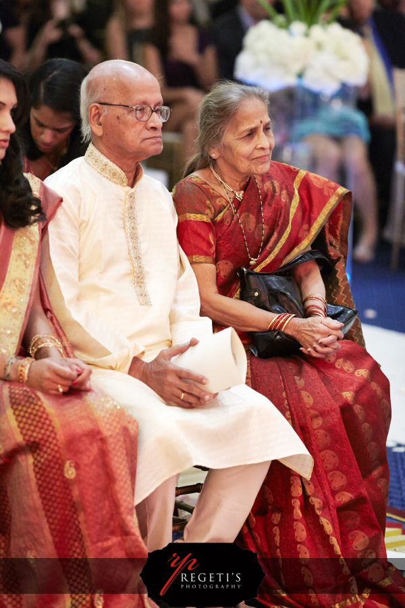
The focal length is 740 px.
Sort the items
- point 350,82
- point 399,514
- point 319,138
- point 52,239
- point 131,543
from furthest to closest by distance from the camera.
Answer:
point 319,138
point 350,82
point 399,514
point 52,239
point 131,543

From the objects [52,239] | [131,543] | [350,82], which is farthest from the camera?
[350,82]

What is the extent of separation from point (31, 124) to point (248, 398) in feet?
5.52

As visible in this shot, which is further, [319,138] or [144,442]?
[319,138]

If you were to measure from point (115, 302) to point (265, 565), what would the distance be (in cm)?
108

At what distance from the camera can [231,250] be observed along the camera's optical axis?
3102mm

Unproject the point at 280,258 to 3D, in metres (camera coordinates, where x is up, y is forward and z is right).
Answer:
(0.20, 3.20, 0.34)

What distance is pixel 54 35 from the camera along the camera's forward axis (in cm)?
774

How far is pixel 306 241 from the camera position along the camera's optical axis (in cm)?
325

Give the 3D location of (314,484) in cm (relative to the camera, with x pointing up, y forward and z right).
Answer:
(-64, 262, 39)

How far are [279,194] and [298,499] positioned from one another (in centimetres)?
133

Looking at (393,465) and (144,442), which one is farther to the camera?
(393,465)

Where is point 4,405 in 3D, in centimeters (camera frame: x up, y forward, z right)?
(-29, 211, -56)

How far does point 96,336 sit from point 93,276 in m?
0.26

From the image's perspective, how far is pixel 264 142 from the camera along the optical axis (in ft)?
9.91

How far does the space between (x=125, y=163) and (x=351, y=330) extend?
1.26 m

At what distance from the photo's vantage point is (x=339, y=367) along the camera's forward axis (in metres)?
2.96

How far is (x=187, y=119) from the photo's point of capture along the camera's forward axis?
26.9 feet

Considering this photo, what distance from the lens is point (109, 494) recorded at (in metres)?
2.15

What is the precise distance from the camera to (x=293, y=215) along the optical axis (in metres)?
3.27

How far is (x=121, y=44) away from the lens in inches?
317

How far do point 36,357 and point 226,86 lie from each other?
1.46 m

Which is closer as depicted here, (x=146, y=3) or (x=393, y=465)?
(x=393, y=465)
